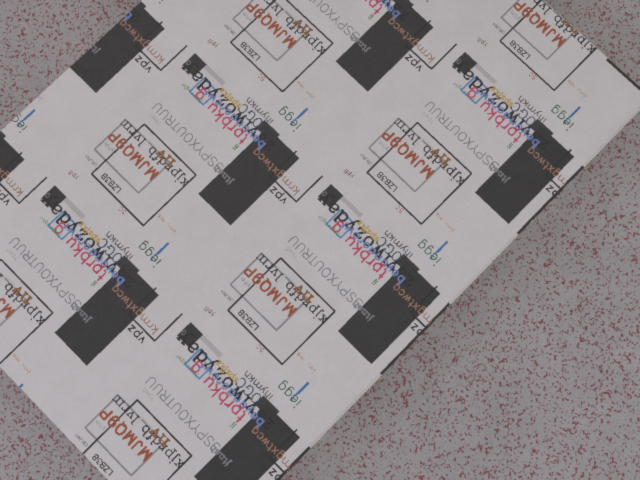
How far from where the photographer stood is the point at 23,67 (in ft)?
1.355

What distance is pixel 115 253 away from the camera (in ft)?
1.259

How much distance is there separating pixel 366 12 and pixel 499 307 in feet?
0.381

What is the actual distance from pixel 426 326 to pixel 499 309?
3.2 cm

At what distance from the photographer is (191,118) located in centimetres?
39.3

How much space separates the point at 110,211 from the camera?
387 millimetres

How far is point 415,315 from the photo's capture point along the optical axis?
38.0cm

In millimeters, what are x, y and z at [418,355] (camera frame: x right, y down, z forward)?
(35, 41, 393)

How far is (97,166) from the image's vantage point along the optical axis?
0.390m

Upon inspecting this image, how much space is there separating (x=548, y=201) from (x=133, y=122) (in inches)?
5.85

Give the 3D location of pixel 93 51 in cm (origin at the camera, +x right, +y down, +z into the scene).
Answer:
(-8.1, -6.7, 39.8)

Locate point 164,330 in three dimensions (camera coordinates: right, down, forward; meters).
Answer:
(-0.053, 0.031, 0.379)

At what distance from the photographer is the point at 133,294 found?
38.1cm

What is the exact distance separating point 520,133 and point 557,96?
0.019m

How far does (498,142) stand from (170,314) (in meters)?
0.129

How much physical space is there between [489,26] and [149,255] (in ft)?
0.479

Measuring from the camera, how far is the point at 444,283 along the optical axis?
15.04 inches

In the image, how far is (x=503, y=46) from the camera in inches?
15.66
